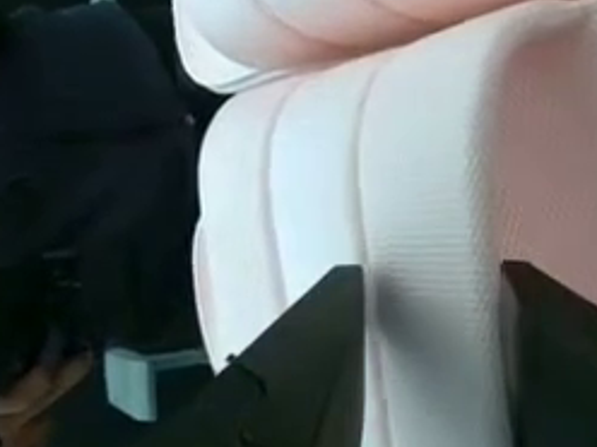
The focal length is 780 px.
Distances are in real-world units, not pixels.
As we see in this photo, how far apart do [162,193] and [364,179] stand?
2.107 feet

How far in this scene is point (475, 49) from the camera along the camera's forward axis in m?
0.099

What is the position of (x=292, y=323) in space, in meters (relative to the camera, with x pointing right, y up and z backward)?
(0.000, -0.011, -0.085)

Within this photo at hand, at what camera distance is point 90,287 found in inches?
28.95

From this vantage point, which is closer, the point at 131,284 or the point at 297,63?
the point at 297,63

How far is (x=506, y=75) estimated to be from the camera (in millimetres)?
98

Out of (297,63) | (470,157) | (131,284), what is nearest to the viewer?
(470,157)

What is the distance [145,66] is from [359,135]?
0.659 m

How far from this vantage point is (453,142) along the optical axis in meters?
0.098

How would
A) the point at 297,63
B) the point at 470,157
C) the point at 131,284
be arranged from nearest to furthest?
the point at 470,157 < the point at 297,63 < the point at 131,284

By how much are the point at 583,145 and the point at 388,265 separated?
1.27 inches

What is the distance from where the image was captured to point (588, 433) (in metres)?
0.073

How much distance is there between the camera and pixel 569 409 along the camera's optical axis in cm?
7.8

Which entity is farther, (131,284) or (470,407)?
(131,284)

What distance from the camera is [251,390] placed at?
0.070 m

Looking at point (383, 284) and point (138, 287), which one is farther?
point (138, 287)

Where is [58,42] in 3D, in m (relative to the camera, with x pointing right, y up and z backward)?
(-0.221, 0.169, -0.724)

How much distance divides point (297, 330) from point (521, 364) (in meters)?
0.028

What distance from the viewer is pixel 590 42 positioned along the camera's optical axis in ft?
0.335

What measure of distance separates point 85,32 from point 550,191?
69.2 centimetres

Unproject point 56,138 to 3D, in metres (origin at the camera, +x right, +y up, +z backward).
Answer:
(-0.217, 0.078, -0.712)

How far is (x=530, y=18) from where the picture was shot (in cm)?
10.0
